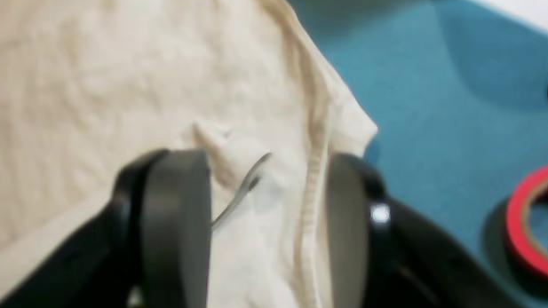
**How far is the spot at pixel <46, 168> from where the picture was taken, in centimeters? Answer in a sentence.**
It's roughly 27.4 cm from the lens.

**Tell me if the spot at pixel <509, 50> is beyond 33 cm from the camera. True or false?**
false

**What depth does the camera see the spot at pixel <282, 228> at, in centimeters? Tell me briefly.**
About 22.6 cm.

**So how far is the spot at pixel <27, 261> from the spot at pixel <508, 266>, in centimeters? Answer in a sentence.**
The distance is about 23.6 cm.

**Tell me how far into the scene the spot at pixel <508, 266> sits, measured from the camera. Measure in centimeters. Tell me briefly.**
Roughly 19.9 cm.

